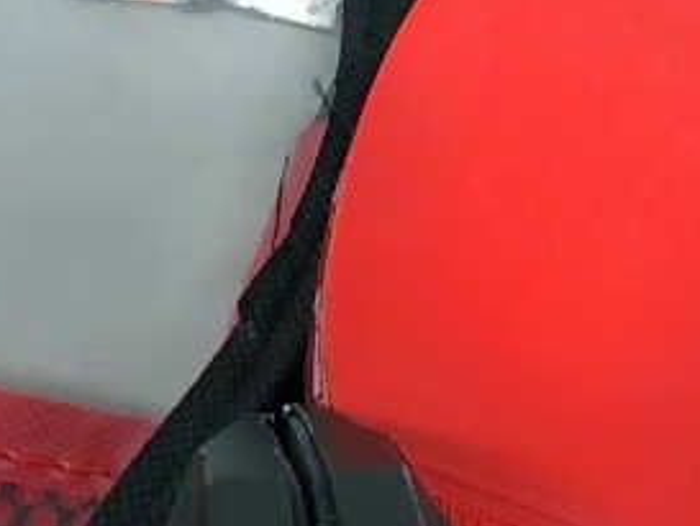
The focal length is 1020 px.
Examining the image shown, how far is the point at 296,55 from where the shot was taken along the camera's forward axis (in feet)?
0.47

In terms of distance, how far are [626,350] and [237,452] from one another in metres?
0.05

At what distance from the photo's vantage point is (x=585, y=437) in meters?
0.10

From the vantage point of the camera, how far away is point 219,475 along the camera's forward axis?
0.07 m

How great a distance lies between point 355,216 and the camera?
109 millimetres

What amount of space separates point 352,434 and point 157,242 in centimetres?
5.4

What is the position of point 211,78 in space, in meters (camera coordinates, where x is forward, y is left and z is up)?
(0.140, 0.019, 0.025)

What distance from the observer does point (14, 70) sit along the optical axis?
0.454 ft

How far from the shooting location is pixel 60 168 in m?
0.13

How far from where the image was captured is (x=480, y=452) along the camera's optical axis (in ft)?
0.34

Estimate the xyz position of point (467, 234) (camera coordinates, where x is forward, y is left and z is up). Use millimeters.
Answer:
(112, -12, 3)

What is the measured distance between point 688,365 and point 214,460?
0.181 ft

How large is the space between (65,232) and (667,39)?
0.247 feet

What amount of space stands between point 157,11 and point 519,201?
60mm

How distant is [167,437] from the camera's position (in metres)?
0.10

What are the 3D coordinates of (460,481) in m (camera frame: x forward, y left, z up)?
(0.101, -0.011, -0.021)

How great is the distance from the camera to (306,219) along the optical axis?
11.8 cm
